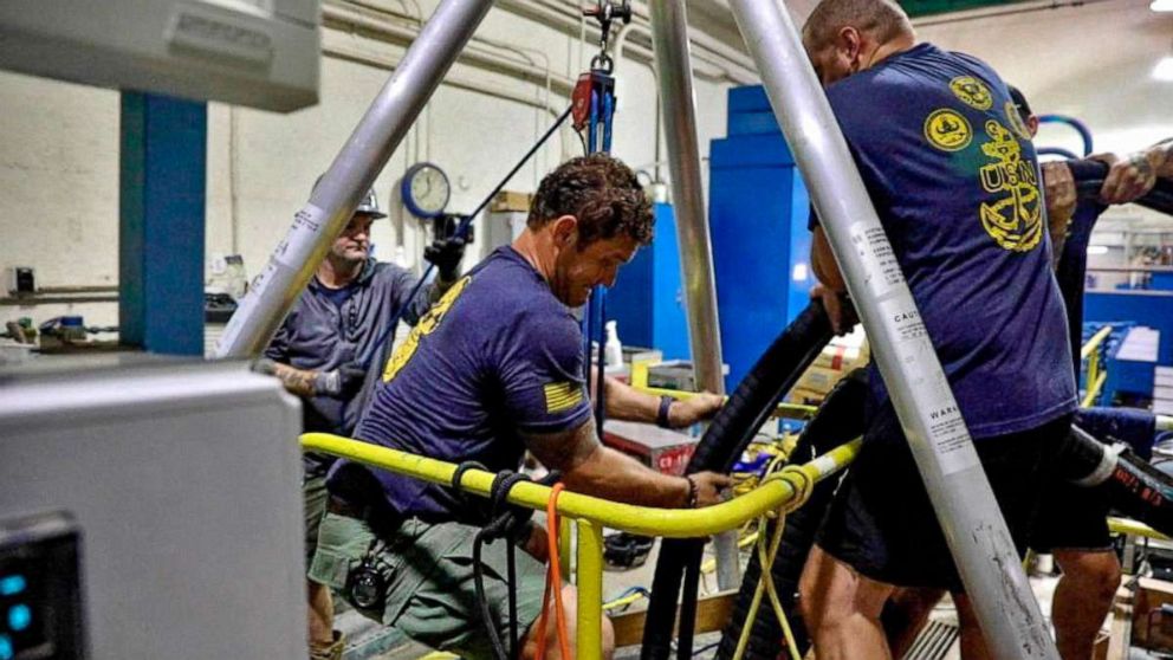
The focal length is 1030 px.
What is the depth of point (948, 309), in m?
1.776
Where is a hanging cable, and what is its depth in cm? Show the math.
Pixel: (460, 235)
Endpoints: (363, 368), (571, 105)
Apparent span = √((571 - 363)² + (368 - 105)²) = 335 px
Real span ≈ 89.2 cm
Depth = focal length × real span / apparent span = 1030 × 89.2 / 335 = 274.3 cm
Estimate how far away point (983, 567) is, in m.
1.564
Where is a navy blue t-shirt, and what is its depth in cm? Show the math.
Pixel: (965, 228)
Endpoints: (905, 51), (1032, 427)
Apparent span = √((1032 - 905)² + (427 - 51)²) = 397 px
Real span ≈ 69.1 cm
Depth = focal length × real span / apparent span = 1030 × 69.1 / 397 = 179.3 cm
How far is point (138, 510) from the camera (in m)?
0.968
